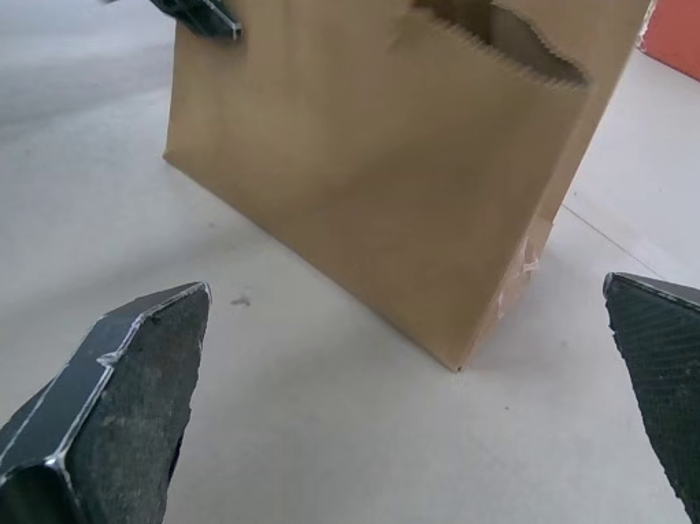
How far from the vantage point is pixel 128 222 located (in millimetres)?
260

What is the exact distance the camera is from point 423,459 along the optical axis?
7.85 inches

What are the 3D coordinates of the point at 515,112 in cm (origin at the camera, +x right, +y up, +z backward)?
(5.1, 4.6, -16.4)

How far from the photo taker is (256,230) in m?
0.267

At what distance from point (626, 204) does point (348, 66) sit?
0.742ft

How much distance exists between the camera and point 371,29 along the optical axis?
18.2 centimetres

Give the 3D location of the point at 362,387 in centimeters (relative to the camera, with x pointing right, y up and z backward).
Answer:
(0.5, -5.0, -21.6)

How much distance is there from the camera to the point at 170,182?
28.3 centimetres

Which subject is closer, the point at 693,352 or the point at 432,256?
the point at 693,352

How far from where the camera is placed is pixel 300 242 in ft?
0.832

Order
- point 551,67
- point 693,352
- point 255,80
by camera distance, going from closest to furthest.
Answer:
point 693,352 < point 551,67 < point 255,80

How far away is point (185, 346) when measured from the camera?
0.297ft

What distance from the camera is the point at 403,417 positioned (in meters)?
0.209

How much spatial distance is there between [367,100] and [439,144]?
32 mm

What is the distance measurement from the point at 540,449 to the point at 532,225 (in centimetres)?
8.7

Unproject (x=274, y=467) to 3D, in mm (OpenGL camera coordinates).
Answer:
(-26, -70, -188)

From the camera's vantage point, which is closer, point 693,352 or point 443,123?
point 693,352

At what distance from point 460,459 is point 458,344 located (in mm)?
44

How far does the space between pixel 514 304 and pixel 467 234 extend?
0.075 metres

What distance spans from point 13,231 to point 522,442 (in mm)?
237

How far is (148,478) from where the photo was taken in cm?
7.4

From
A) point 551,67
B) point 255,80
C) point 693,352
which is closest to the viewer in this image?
point 693,352
